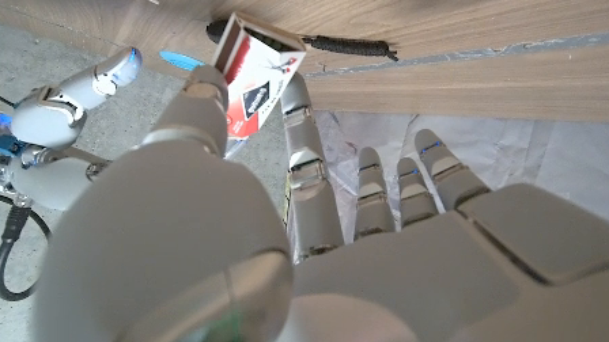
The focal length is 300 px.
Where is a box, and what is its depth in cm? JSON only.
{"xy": [258, 50], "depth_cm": 12.2}
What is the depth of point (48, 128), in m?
0.23
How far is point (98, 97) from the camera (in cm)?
22.4
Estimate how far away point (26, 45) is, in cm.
70.7
